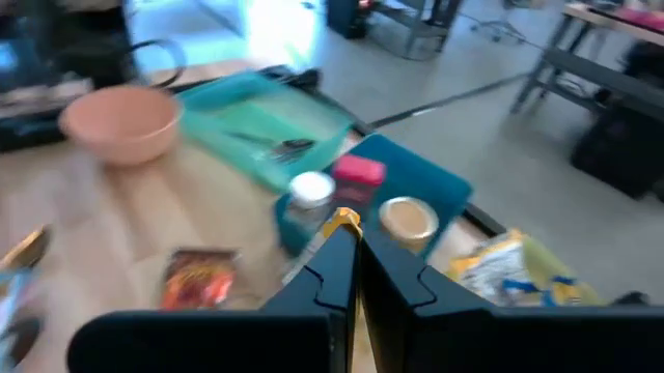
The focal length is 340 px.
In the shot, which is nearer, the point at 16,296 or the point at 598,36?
the point at 16,296

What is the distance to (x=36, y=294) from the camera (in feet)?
1.15

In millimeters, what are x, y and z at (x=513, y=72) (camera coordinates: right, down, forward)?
(1917, -1173, 3523)

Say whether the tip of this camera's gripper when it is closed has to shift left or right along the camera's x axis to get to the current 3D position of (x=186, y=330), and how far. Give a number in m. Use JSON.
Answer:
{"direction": "left", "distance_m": 0.025}

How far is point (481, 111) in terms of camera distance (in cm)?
282.6

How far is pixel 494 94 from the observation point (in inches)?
122.01

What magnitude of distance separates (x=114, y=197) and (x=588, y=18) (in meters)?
2.93

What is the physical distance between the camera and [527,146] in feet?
8.24

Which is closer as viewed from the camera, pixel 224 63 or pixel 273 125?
pixel 273 125

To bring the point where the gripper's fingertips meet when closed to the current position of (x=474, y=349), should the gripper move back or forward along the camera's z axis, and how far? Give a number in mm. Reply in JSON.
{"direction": "back", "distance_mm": 71}

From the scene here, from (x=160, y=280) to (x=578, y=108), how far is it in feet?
12.30

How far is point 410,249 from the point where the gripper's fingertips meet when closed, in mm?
261

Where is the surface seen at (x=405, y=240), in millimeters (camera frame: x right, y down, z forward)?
(77, 59, 350)

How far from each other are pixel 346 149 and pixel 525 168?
83.36 inches

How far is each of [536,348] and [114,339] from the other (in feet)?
0.14

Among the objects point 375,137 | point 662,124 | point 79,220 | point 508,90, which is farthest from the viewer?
point 508,90

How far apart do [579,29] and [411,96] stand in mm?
1270

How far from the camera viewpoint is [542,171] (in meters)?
2.31

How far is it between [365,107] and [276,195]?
2178 mm

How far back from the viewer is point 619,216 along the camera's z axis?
208.2cm

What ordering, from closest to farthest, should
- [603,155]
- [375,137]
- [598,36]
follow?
[375,137] → [603,155] → [598,36]

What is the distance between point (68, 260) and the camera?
38.3 centimetres

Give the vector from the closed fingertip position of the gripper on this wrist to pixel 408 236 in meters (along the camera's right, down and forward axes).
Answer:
(0.069, 0.036, 0.238)

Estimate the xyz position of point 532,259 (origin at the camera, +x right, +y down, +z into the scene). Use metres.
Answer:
(0.244, 0.092, 0.405)

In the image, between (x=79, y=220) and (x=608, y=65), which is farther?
(x=608, y=65)

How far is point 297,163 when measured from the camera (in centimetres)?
48.9

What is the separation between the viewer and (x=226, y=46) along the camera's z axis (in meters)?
2.87
